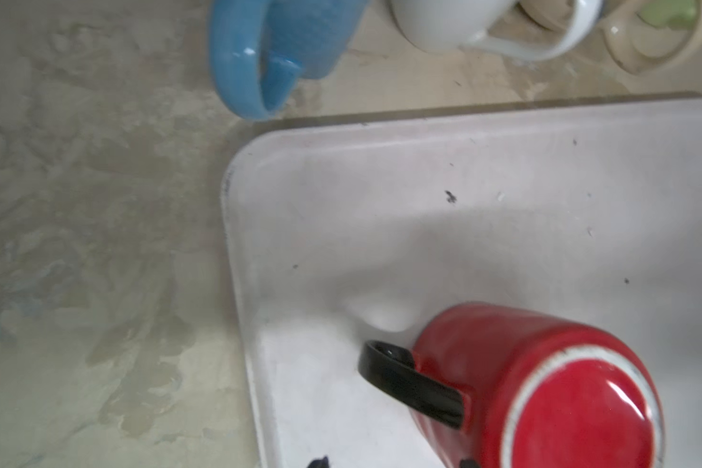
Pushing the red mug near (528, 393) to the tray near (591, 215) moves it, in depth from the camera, farther
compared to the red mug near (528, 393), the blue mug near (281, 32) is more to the left in this shot.
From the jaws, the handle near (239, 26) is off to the left as seen in the photo.
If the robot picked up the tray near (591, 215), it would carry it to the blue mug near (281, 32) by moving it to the left in the frame.
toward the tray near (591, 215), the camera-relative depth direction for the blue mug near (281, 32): farther
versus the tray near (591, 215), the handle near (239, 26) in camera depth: closer
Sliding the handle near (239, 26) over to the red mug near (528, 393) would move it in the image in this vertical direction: down.
